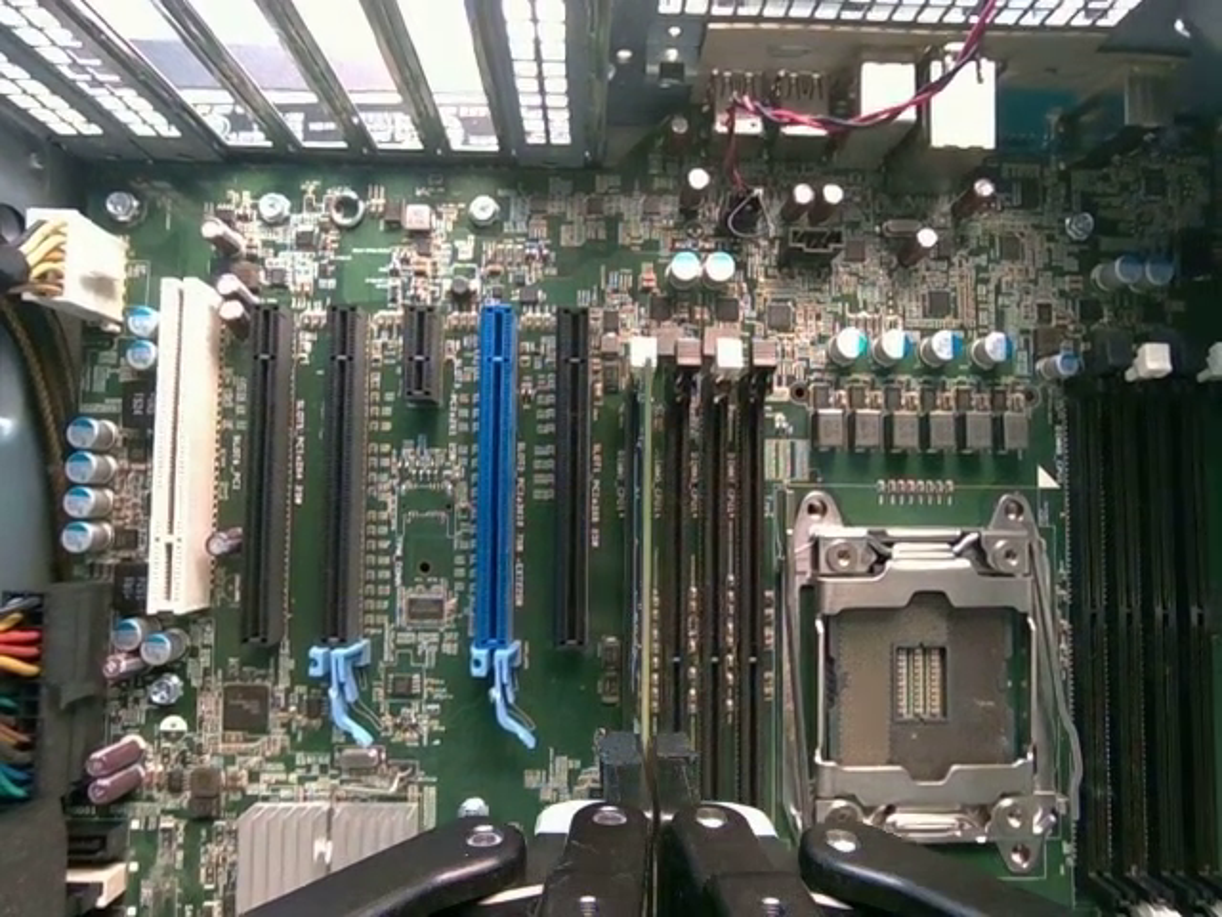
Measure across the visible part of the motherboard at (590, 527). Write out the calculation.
True size ≈ 31.3 cm
Endpoints: (65, 535), (1205, 518)
Apparent size = √((1205 - 65)² + (535 - 518)²) = 1140 px
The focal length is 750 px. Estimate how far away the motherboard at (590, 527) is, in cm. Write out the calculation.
Depth = focal length × true size / apparent size = 750 × 31.3 / 1140 = 20.6 cm
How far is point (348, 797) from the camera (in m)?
0.202
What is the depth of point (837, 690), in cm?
20.5
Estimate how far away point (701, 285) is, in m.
0.213
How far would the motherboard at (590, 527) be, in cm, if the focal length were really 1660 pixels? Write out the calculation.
Depth = focal length × true size / apparent size = 1660 × 31.3 / 1140 = 45.6 cm
